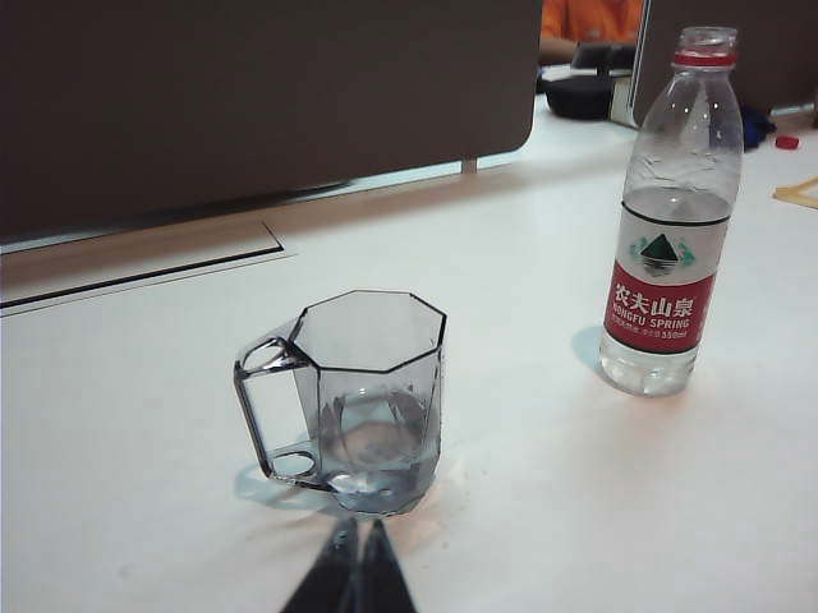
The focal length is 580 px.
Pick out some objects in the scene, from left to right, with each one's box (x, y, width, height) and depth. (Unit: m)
black desk partition: [0, 0, 541, 241]; 0.593 m
clear glass mug: [234, 290, 212, 225]; 0.342 m
plastic water bottle: [599, 27, 144, 369]; 0.336 m
black desk partition: [628, 0, 190, 124]; 1.037 m
yellow wooden object: [773, 176, 45, 32]; 0.742 m
red bottle cap: [775, 135, 24, 14]; 0.938 m

